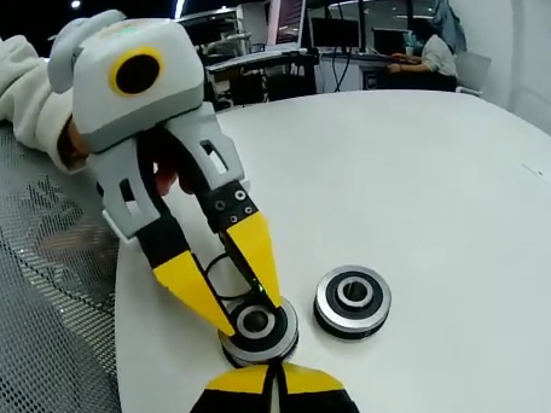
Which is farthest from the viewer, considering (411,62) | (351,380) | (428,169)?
(411,62)

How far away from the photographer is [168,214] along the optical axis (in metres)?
0.122

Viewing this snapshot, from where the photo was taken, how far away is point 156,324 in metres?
0.139

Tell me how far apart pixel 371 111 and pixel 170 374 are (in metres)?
0.506

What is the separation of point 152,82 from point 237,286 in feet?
0.424

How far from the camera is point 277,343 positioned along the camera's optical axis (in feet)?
0.356

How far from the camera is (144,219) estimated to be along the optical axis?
11.4 centimetres

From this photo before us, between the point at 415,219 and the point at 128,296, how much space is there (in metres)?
0.237

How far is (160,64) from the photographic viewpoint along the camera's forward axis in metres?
0.093

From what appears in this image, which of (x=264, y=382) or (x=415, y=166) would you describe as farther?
(x=415, y=166)

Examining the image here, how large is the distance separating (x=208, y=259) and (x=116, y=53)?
0.491ft

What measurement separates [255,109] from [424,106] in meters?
0.399

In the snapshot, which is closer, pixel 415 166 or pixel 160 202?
pixel 160 202

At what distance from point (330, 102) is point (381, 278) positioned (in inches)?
19.00

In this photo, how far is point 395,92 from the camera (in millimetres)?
630

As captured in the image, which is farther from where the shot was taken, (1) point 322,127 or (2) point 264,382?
(1) point 322,127

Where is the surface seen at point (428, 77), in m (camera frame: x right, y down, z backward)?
(1.167, -1.044, -1.547)

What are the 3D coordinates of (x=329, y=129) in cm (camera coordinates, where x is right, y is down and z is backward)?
(8.1, -11.8, -37.4)

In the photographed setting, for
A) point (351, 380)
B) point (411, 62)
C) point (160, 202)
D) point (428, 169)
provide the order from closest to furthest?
point (351, 380)
point (160, 202)
point (428, 169)
point (411, 62)

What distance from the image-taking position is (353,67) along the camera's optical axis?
1703 millimetres

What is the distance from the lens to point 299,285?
0.507 feet

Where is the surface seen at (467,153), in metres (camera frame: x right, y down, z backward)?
(0.281, -0.090, -0.297)

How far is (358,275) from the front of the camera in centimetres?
13.4
